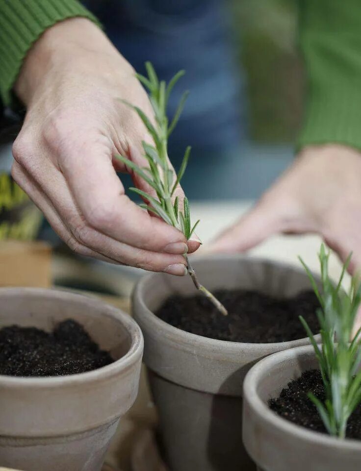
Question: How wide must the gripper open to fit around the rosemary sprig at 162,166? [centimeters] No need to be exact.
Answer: 3 cm

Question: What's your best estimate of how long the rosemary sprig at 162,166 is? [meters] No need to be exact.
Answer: 0.15 m

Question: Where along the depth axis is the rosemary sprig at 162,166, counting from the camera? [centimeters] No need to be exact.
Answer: 48 cm

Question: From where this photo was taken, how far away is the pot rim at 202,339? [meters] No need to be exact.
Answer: 0.50 m

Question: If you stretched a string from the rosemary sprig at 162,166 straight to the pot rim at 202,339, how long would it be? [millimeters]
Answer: 103 mm

